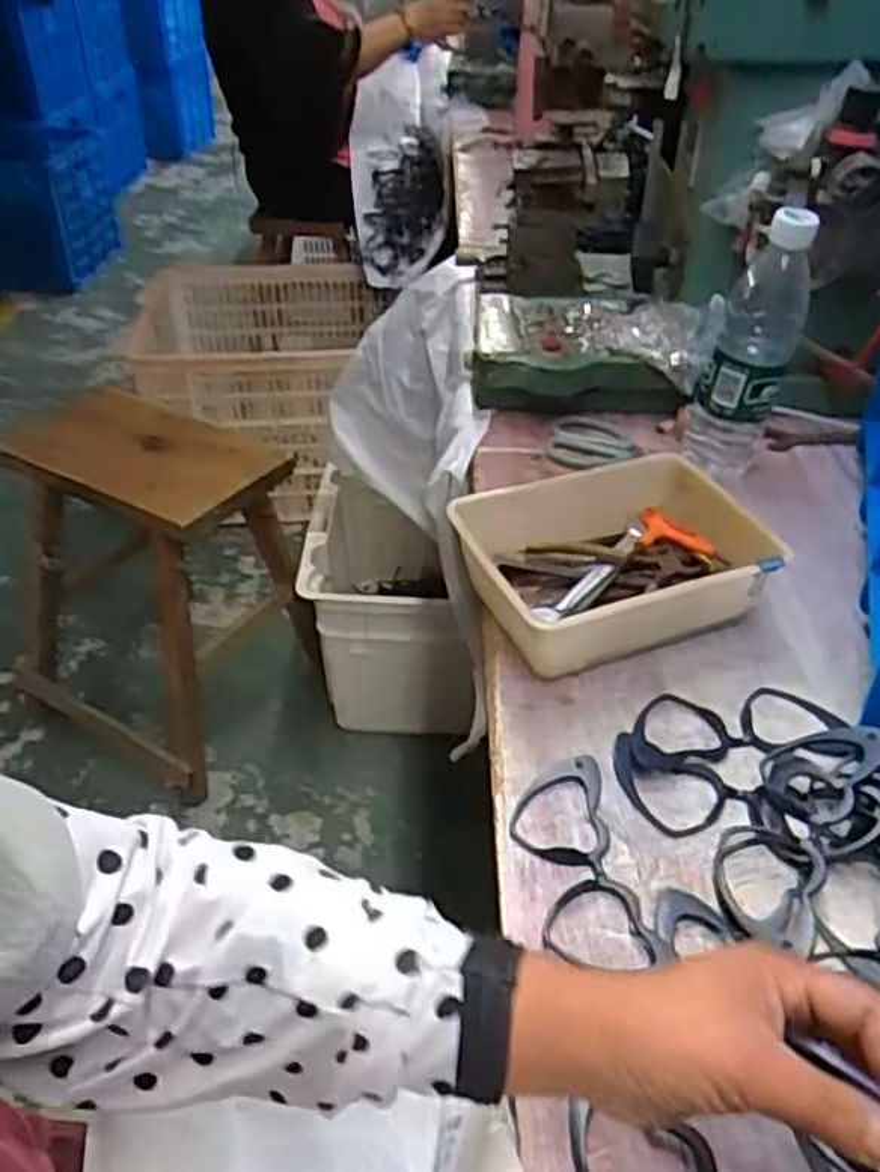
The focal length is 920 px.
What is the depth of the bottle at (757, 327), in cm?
76.8
